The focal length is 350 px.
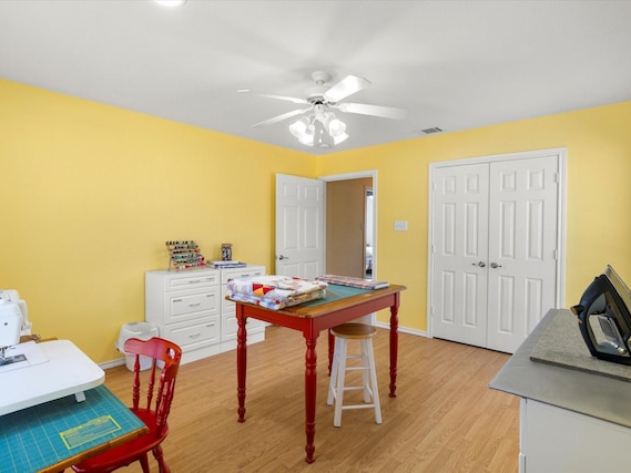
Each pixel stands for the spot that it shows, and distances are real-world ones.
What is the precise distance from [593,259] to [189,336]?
155 inches

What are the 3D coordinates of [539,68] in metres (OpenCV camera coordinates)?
(1.57, -1.18, 2.46)

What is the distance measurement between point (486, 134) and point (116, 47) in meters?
3.51

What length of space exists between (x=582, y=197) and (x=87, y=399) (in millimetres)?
4030

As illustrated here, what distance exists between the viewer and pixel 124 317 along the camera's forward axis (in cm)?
343

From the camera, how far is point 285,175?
15.7 ft

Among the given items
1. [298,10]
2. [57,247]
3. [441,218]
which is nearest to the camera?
[298,10]

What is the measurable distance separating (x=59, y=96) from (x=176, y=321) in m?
2.23

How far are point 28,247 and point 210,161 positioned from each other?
75.8 inches

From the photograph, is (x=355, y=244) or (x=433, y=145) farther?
(x=355, y=244)

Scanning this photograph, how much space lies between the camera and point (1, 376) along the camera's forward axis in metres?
1.25

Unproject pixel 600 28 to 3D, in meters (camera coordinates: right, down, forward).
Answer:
(1.61, -1.17, 1.97)

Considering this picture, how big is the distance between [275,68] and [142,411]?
7.33ft

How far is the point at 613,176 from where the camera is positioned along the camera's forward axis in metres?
3.15

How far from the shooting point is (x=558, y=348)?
1.32m

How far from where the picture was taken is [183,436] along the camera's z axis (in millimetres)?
2252

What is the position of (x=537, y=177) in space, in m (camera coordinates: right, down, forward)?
(2.24, -0.59, 3.54)

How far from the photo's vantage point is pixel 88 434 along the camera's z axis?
40.3 inches

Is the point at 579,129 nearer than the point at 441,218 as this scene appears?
Yes

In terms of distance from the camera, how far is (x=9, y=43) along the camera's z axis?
2191 millimetres

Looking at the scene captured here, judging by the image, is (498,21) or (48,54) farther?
(48,54)

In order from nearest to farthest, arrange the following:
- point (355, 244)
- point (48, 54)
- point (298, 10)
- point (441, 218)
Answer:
1. point (298, 10)
2. point (48, 54)
3. point (441, 218)
4. point (355, 244)

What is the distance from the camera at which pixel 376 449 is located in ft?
7.05
